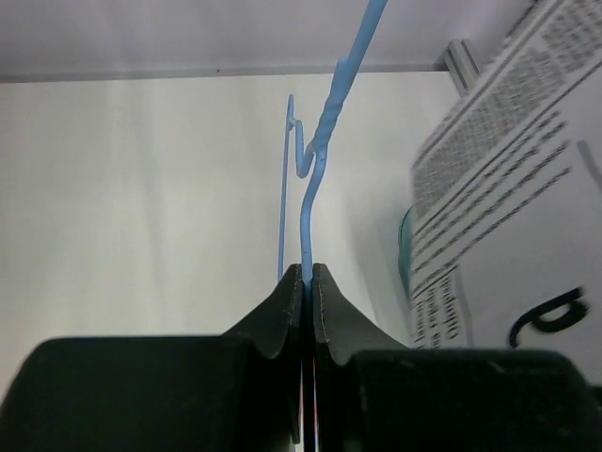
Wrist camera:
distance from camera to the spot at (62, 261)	44.9 cm.
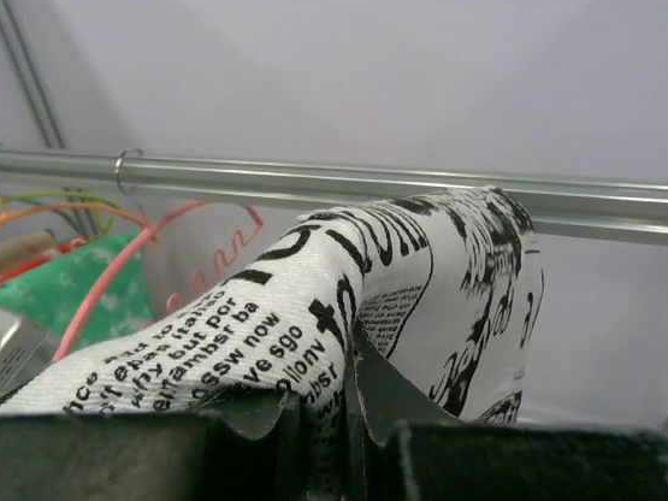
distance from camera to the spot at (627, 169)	51.6 cm.
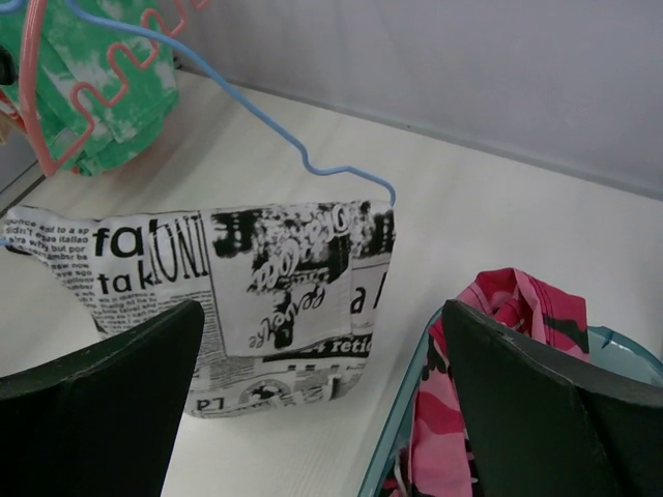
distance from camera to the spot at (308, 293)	29.8 cm.
